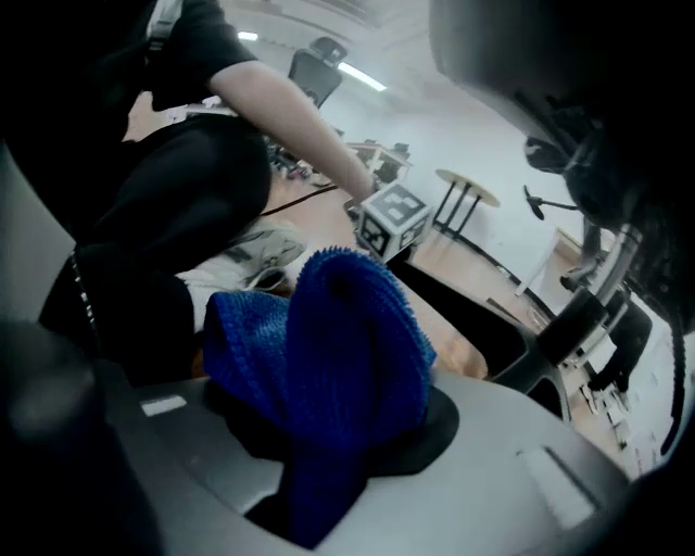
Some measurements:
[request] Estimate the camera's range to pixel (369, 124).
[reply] 301.3cm
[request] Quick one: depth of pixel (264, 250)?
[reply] 23.0cm
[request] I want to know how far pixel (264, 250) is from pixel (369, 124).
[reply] 447.4cm
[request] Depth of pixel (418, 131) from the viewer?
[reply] 236.2cm
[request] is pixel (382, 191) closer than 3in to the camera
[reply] no
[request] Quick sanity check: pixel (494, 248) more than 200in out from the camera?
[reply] no
